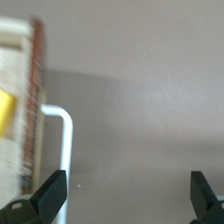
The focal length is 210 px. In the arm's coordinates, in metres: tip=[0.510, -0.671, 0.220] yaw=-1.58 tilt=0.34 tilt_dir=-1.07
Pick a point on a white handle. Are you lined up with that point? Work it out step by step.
White handle: pixel (67, 132)
Spot straight below the gripper: (99, 146)
Offset right in the image ≈ -0.055 m
Offset up in the image ≈ 0.028 m
Image right, in the arm's axes = (cos(yaw), sin(yaw)) = (cos(-1.58), sin(-1.58)) = (-0.009, -1.000)
Image up, in the arm's axes = (-sin(yaw), cos(yaw)) = (1.000, -0.009)
Move = offset right × image right + offset up × image up = -0.055 × (-0.009, -1.000) + 0.028 × (1.000, -0.009) = (0.028, 0.055) m
Target = tip + move = (0.510, -0.671) + (0.028, 0.055) = (0.538, -0.616) m
Length of the move = √(0.028² + 0.055²) = 0.062 m
Lined up (within 0.02 m)? 0.062 ≥ 0.02, so no
